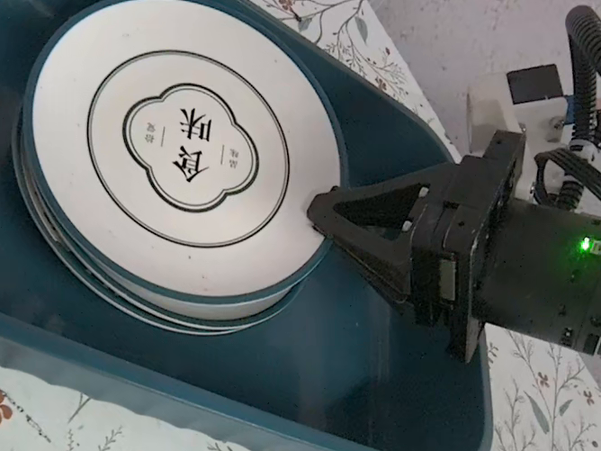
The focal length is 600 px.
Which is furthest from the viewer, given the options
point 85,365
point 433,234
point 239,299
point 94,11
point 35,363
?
point 94,11

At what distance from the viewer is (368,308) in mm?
430

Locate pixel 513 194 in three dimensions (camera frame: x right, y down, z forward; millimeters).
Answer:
(97, -11, 304)

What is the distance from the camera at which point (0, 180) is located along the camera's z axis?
0.303 metres

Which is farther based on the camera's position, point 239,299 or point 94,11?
point 94,11

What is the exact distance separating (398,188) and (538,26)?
0.378 m

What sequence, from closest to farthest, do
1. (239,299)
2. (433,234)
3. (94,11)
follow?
(433,234), (239,299), (94,11)

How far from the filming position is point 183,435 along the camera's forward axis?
30.2 cm

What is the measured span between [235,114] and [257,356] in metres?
0.137

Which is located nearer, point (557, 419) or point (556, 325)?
point (556, 325)

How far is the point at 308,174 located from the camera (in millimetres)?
383

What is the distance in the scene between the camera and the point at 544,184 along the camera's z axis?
331 mm

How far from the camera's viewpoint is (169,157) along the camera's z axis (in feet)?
1.119

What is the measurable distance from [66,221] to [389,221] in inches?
6.81

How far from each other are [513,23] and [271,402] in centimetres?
46.7

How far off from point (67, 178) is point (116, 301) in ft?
0.201

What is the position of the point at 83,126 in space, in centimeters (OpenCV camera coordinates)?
(-11.5, -4.6, 31.4)

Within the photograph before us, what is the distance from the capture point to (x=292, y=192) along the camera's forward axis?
1.221 ft

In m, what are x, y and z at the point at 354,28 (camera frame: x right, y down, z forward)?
(0.044, -0.168, 0.619)

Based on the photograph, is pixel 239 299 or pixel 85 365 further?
pixel 239 299

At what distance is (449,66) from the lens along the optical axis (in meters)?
0.695

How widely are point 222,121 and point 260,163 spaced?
32 mm

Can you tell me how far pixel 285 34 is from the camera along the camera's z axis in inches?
15.85
